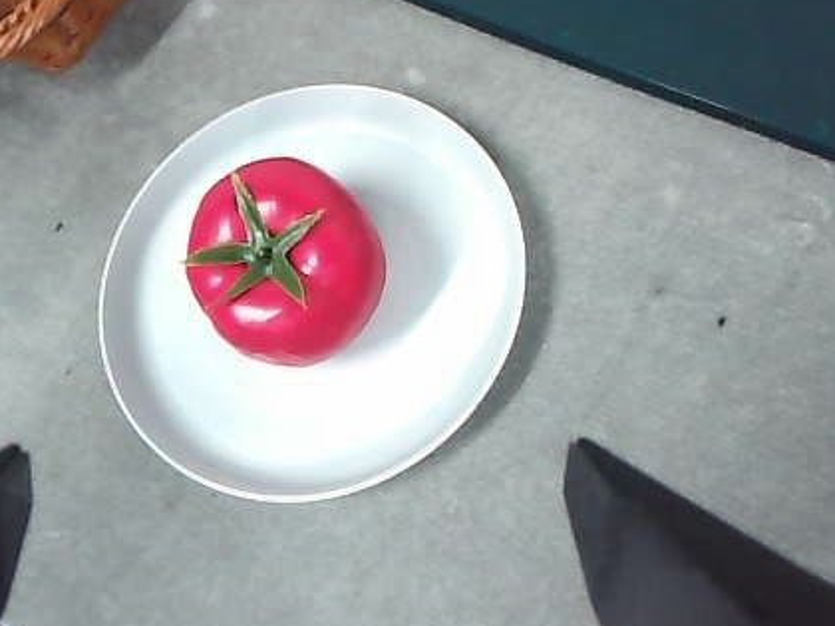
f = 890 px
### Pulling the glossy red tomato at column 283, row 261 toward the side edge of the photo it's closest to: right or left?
left

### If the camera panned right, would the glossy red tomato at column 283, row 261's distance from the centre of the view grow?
yes

